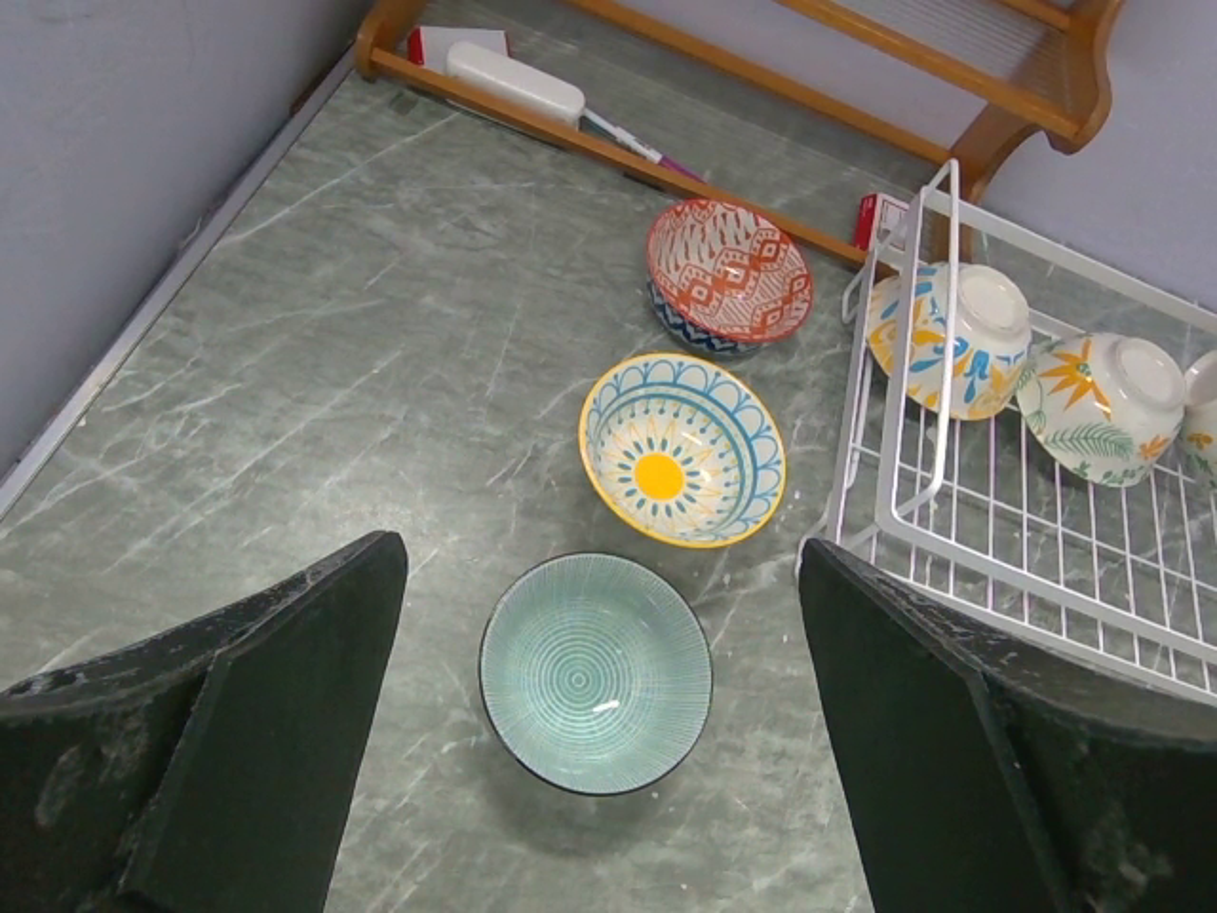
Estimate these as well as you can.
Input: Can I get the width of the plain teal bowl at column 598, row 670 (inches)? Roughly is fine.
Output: I'd say 4 in.
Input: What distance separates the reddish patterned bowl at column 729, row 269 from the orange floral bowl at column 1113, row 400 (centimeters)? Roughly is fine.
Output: That's roughly 27 cm.
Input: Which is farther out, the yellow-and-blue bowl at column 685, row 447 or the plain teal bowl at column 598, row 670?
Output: The yellow-and-blue bowl.
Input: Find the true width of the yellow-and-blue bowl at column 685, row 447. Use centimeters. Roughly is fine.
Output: Just about 12 cm.
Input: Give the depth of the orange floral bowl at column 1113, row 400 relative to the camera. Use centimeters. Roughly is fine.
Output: Somewhere near 48 cm.
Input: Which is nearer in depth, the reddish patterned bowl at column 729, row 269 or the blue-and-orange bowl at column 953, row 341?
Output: That would be the blue-and-orange bowl.
